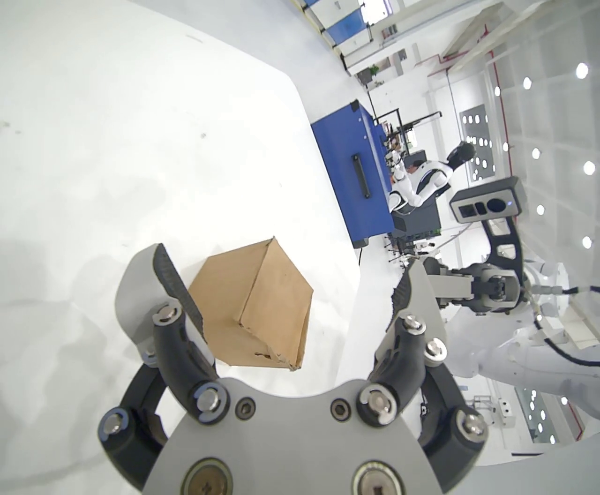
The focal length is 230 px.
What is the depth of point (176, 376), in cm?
6.2
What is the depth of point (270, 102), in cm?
42.9
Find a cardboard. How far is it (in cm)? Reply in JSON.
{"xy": [253, 299], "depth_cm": 15.8}
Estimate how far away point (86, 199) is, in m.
0.147
